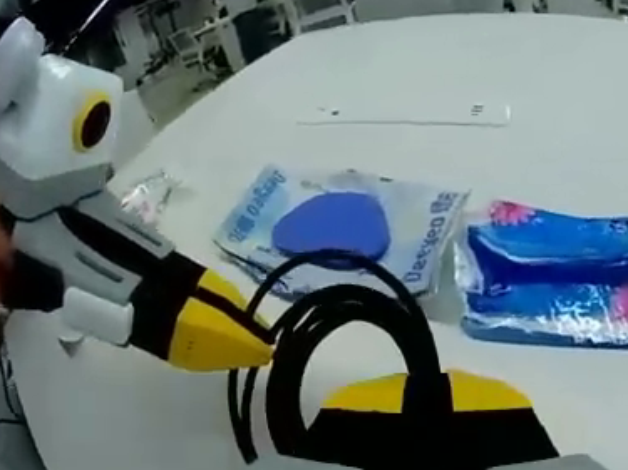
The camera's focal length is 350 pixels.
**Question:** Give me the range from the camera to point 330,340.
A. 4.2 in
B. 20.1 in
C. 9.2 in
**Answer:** C

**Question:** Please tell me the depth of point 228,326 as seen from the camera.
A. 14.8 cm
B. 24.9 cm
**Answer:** A

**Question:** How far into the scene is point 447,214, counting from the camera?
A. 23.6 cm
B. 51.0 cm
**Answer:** A

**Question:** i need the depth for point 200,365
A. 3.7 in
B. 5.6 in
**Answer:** B

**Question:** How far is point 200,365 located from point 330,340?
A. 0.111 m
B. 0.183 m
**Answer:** A

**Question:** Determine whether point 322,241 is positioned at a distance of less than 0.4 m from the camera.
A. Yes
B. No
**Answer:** A

